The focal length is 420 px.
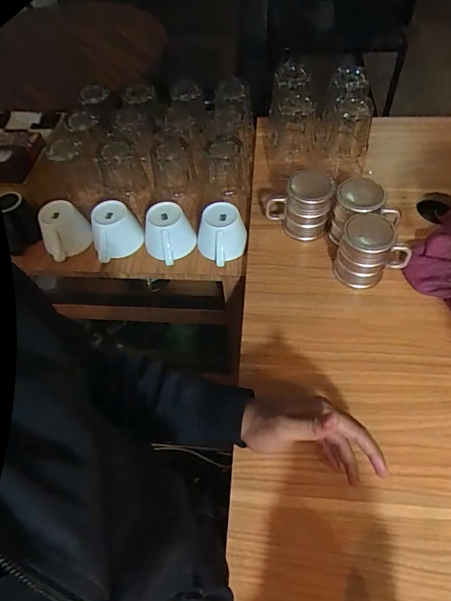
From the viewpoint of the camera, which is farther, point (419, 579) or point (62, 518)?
point (419, 579)

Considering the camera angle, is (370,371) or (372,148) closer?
(370,371)

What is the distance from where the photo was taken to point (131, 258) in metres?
0.734

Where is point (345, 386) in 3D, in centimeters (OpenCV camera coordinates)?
(15.7, 11.3, 55.0)

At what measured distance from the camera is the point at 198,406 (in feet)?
1.504

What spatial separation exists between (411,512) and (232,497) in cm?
20.0

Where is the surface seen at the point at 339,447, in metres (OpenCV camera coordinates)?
(0.124, 0.159, 0.452)

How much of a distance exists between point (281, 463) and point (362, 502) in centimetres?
9.7

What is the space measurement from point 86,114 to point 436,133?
2.186 ft

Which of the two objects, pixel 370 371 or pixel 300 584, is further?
pixel 370 371

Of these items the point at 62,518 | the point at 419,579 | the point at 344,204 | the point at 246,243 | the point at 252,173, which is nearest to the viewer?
the point at 62,518

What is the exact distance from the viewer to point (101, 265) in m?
0.722

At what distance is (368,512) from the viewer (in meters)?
0.467

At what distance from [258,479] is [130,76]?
87.8 centimetres

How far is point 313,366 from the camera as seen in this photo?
0.568m

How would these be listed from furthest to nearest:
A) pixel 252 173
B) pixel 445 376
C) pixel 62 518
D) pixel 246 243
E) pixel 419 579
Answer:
1. pixel 252 173
2. pixel 246 243
3. pixel 445 376
4. pixel 419 579
5. pixel 62 518

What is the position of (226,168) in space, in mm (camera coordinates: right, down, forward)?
(2, -224, 711)

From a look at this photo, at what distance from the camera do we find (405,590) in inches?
16.75

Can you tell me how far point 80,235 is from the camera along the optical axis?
0.740m

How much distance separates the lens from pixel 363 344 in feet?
1.912

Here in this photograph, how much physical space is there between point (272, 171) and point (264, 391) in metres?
0.446

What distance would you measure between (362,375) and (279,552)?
9.34 inches

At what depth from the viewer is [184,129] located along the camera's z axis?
2.502 feet
